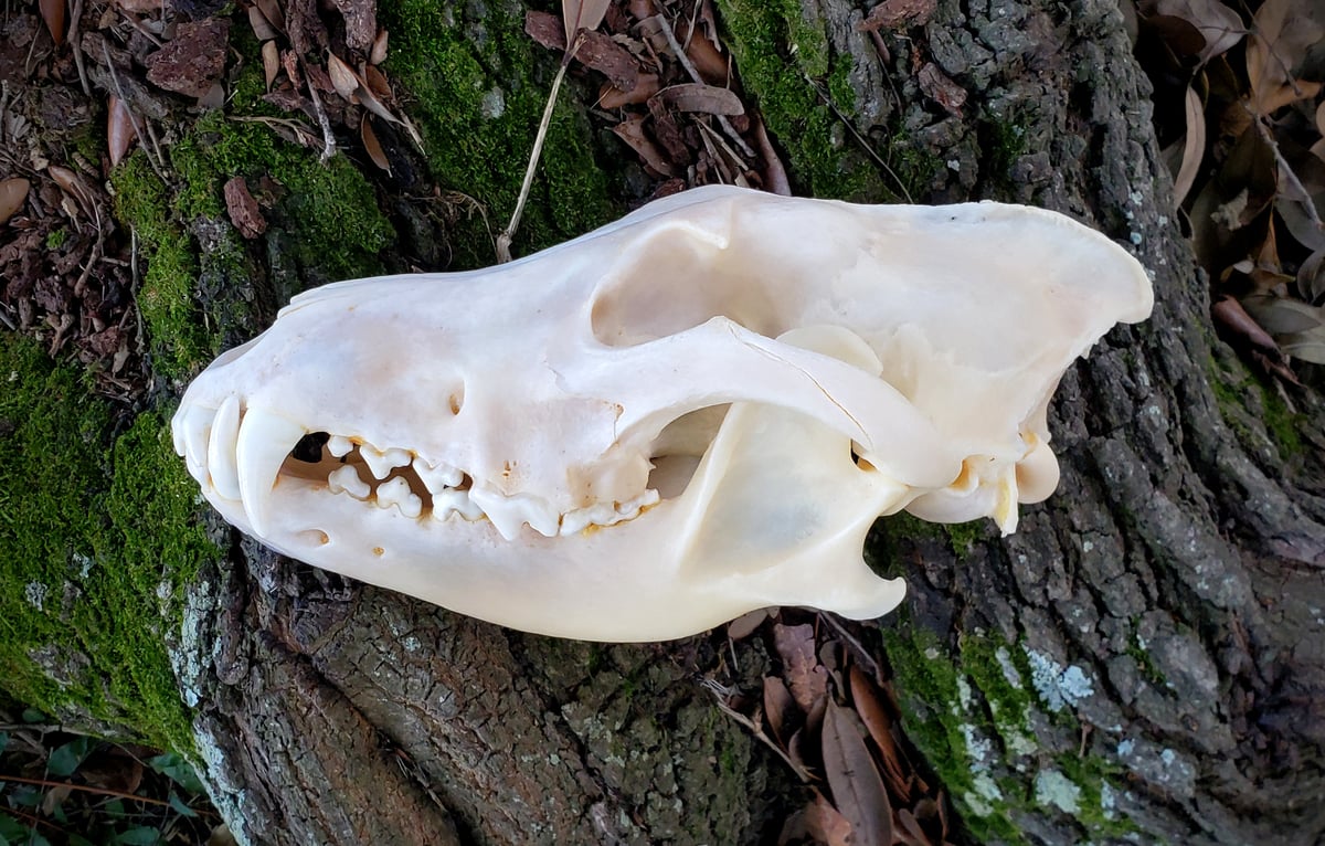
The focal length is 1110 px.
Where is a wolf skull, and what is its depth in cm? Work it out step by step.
Location: (664, 405)
Edge pixels: (200, 479), (1147, 313)
Size in the image = √((1147 - 200)² + (479 - 313)²) = 961 px
Real size ≈ 26.3 cm
Distance from the camera = focal length × real size / size in the image = 1110 × 26.3 / 961 = 30.4 cm
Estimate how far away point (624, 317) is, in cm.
30.5
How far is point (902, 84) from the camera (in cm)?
39.9
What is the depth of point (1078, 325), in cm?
30.1
